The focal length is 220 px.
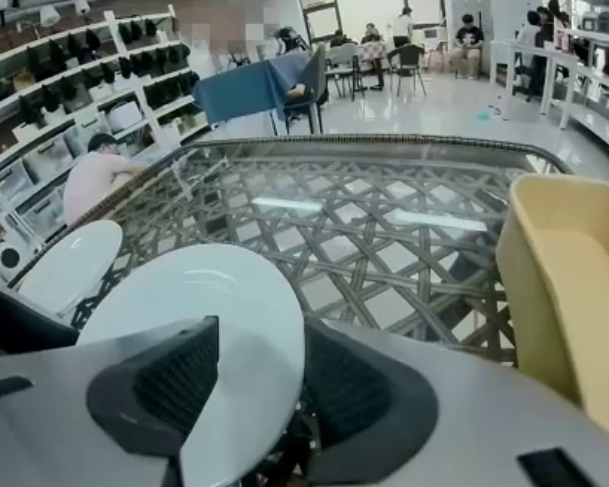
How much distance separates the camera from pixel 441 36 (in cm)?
309.1

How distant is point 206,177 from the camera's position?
0.30 metres

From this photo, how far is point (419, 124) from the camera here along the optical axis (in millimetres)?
1990

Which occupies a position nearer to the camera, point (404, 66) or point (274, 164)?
point (274, 164)

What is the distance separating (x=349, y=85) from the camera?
10.423 ft

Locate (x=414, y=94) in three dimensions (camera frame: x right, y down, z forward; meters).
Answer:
(1.660, -2.027, 2.692)

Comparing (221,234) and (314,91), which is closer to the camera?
(221,234)

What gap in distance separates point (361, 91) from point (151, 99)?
124.16 inches

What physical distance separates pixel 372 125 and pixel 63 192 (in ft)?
10.45

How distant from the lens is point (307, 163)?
0.27m

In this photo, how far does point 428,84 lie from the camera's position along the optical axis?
3031mm

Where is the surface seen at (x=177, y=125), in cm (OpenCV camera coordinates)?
(-169.5, -158.9, 245.3)

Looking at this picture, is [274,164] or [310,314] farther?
[274,164]

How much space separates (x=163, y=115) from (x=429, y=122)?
3131 millimetres

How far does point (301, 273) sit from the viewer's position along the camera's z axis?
6.41 inches

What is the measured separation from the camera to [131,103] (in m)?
1.73

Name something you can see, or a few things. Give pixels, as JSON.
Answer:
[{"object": "yellow rectangular dish", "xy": [591, 304]}]

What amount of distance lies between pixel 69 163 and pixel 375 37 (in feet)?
19.40
